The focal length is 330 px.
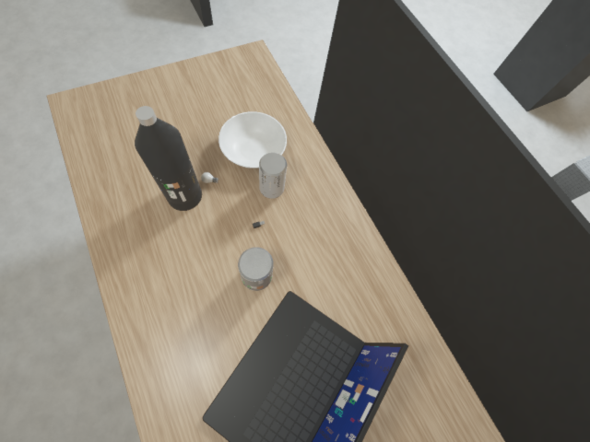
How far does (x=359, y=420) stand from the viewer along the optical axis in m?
0.532

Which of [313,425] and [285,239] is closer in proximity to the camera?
[313,425]

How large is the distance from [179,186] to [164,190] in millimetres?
40

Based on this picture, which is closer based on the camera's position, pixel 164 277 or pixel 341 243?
pixel 164 277

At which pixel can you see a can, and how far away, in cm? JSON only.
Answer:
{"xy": [272, 175], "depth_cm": 75.9}

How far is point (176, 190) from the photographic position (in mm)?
733

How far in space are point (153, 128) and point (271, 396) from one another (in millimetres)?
572

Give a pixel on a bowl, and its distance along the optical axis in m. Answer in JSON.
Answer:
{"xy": [251, 138], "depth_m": 0.932}

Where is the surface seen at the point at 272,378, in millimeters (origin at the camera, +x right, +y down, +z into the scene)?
(-48, 333, 692)

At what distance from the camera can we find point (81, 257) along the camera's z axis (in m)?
1.476

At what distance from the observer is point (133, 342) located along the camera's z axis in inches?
27.84

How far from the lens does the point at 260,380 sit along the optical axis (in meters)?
0.689

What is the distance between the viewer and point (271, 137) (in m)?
0.928

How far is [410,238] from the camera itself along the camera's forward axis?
1.260m

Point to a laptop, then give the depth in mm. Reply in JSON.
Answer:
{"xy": [304, 381], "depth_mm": 695}

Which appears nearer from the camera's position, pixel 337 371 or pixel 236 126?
pixel 337 371

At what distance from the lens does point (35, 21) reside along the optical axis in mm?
1995

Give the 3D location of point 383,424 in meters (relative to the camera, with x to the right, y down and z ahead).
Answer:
(0.186, 0.426, 0.689)

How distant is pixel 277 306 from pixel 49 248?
1292mm

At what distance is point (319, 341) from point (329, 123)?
3.511 ft
